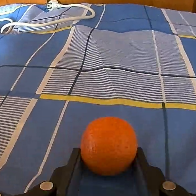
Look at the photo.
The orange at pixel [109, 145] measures 3.5 cm across.
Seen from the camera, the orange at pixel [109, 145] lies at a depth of 9.8 cm.
